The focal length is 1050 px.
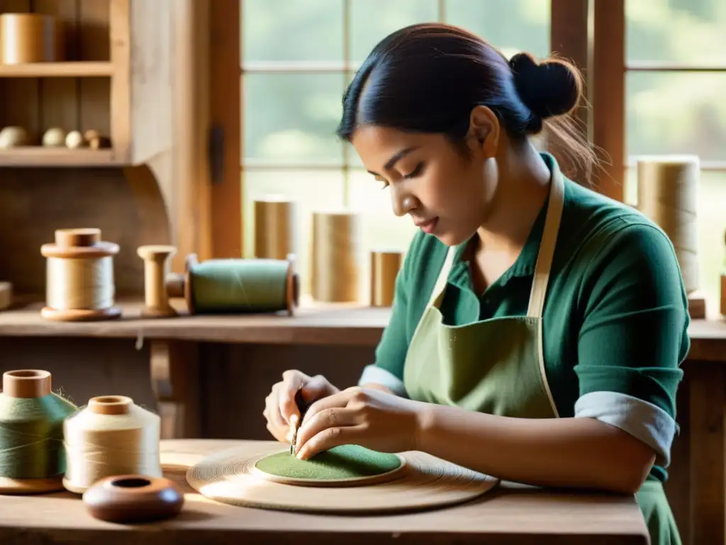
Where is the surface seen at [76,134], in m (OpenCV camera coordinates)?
(-0.73, -0.35, 2.67)

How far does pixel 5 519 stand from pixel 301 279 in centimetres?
172

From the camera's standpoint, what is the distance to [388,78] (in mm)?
1744

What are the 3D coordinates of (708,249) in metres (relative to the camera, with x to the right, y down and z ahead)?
(0.95, -0.06, 2.89)

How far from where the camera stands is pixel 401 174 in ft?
5.78

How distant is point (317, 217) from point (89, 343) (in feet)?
2.38

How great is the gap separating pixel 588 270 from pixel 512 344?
20 centimetres

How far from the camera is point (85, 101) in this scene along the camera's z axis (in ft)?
9.29

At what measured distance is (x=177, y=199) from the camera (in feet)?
9.34

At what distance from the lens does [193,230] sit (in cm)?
293

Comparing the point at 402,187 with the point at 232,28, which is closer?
the point at 402,187

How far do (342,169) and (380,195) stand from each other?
129 mm

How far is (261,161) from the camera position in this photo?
9.84ft

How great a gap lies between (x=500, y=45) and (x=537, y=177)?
3.54ft

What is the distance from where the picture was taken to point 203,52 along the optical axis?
2.94 meters

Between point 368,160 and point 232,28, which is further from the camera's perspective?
point 232,28

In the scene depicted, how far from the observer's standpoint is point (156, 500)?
1.44 meters

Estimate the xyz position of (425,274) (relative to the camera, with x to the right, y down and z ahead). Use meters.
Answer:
(0.13, 0.00, 2.11)

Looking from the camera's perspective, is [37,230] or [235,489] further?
[37,230]

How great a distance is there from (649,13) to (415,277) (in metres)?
1.20

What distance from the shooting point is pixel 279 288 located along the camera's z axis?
8.66ft
